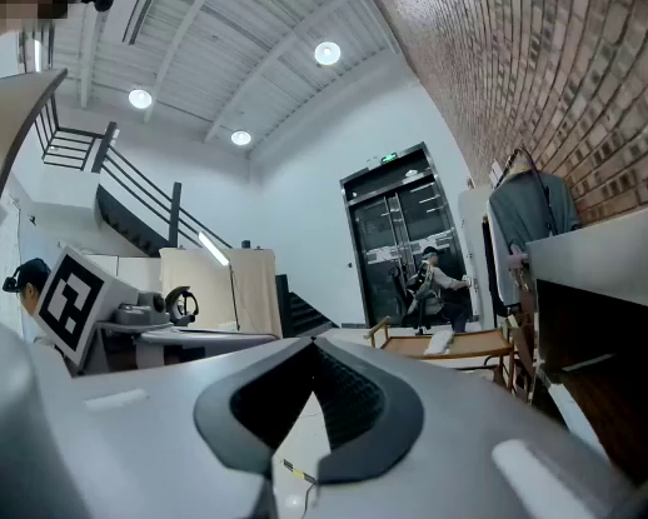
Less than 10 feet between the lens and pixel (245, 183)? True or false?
false
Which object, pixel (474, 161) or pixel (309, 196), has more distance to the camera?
pixel (309, 196)
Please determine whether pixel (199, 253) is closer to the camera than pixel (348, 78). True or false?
true
